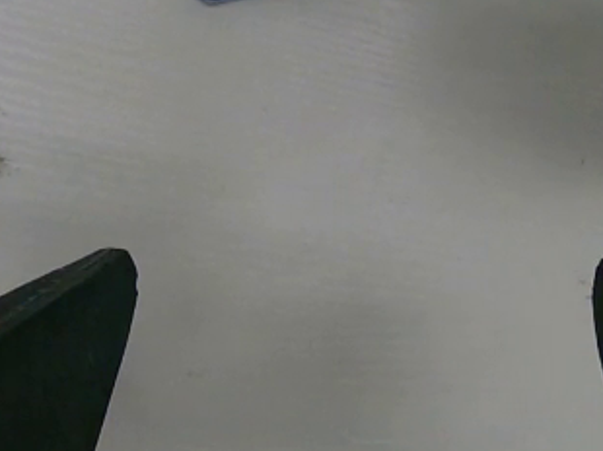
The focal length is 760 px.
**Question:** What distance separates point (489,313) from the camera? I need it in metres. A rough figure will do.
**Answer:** The depth is 0.27 metres.

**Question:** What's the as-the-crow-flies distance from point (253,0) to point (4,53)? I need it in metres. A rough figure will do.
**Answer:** Around 0.07 metres, point to point.

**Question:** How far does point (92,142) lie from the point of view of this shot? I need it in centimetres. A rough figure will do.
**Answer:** About 22 centimetres from the camera.

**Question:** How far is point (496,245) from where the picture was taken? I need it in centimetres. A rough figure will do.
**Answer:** The camera is 27 centimetres from point (496,245).

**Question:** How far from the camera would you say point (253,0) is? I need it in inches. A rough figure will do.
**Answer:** 9 inches from the camera.

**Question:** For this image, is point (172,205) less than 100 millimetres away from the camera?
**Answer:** no

